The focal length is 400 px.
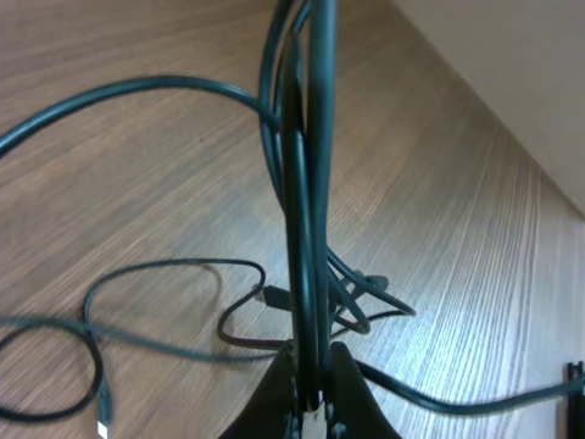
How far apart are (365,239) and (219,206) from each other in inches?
6.05

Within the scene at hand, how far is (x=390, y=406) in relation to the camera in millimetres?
329

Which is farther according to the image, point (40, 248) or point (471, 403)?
point (471, 403)

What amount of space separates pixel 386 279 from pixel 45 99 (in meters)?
0.324

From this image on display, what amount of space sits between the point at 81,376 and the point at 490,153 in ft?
2.104

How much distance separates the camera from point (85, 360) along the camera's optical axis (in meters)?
0.239

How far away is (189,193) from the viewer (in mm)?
322

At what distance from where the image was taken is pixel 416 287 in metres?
0.408

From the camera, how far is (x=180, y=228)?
0.306 meters

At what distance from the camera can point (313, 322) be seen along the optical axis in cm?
8.1

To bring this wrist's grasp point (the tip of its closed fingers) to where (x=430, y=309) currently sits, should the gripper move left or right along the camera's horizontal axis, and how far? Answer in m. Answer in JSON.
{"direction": "right", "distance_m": 0.140}

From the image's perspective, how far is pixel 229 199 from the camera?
1.112 ft

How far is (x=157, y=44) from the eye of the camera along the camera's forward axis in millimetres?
371

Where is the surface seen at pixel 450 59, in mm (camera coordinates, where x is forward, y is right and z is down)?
(705, 289, -294)

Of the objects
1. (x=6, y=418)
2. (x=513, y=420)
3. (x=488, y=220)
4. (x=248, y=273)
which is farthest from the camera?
(x=488, y=220)

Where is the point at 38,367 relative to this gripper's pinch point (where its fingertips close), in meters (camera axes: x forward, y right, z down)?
(0.131, -0.146, 0.048)

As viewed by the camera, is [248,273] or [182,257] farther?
[248,273]

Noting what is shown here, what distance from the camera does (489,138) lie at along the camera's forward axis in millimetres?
664

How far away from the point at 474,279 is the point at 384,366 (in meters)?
0.195

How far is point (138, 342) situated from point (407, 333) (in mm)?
242

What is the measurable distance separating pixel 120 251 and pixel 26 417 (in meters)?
0.105

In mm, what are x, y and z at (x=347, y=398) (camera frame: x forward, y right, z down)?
(65, 9, 30)

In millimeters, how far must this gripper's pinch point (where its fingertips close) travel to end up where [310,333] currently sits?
18

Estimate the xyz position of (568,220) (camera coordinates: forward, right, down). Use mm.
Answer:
(699, 514, 1)

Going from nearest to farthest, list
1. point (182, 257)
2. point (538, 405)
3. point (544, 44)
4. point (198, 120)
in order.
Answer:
point (182, 257), point (198, 120), point (538, 405), point (544, 44)

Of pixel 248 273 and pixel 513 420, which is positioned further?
pixel 513 420

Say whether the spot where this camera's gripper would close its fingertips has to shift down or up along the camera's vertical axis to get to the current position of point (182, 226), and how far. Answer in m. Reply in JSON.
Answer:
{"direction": "up", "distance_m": 0.029}
